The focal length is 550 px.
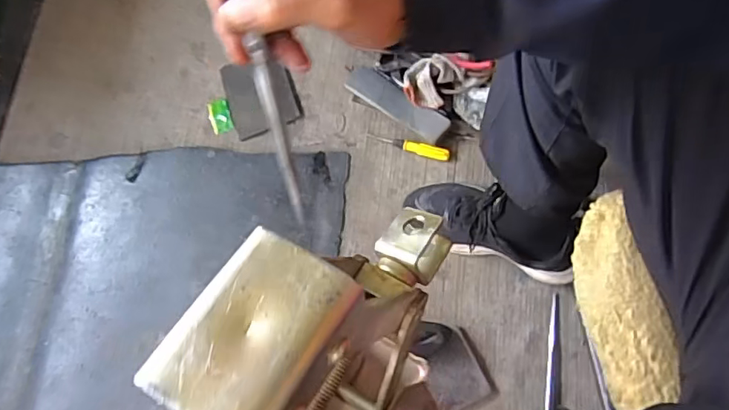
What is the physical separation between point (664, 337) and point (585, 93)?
0.770 feet

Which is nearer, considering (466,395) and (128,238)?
(466,395)

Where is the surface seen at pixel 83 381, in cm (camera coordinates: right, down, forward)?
(-39.3, 24.6, 76.2)

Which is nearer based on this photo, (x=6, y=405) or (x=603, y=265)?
(x=603, y=265)

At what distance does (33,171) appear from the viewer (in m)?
0.904

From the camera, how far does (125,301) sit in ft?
2.676

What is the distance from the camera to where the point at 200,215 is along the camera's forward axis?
2.824ft

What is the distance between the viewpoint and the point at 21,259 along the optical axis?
0.856m

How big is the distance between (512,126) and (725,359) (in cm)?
28.9

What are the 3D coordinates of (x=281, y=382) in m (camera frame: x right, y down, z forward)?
(-0.024, 0.051, 0.155)

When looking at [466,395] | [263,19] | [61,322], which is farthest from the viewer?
[61,322]

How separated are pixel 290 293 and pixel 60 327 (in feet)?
2.579

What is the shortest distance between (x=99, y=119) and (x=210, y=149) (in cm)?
21.4

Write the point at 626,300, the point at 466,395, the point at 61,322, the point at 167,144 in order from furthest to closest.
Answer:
the point at 167,144, the point at 61,322, the point at 466,395, the point at 626,300

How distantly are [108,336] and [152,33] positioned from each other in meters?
0.532

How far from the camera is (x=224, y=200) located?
2.829 feet

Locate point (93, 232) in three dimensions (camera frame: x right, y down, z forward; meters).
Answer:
(-0.426, 0.043, 0.859)

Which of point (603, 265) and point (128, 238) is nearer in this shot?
point (603, 265)

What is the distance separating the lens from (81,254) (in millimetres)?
849

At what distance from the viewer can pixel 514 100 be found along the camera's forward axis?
0.546m

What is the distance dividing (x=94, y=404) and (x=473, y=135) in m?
0.665

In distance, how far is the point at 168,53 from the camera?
3.168ft

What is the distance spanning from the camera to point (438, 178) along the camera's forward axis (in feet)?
2.763
